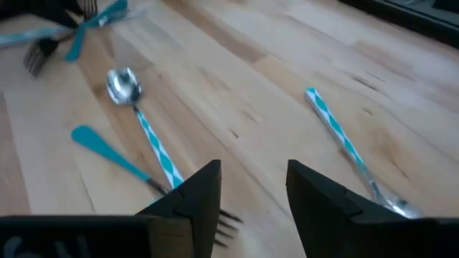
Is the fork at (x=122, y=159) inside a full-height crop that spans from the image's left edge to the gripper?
Yes.
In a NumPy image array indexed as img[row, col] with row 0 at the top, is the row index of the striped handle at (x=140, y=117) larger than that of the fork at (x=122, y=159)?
No.
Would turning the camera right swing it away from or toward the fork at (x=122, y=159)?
Away from.
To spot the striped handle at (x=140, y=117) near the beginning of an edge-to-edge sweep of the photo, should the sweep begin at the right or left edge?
Left.
